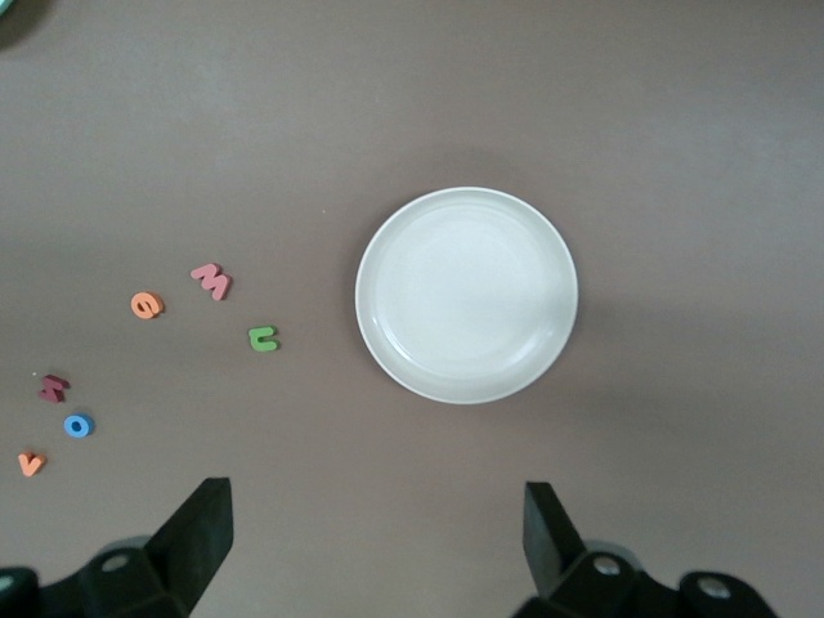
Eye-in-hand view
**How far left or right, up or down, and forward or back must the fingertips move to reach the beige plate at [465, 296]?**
The fingertips need to go 6.1cm to the right, 3.7cm up and 30.9cm forward.

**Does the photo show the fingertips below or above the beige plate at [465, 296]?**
In the photo, the fingertips are below the beige plate at [465, 296].

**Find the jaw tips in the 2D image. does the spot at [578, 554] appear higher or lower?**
The spot at [578, 554] is lower in the 2D image.

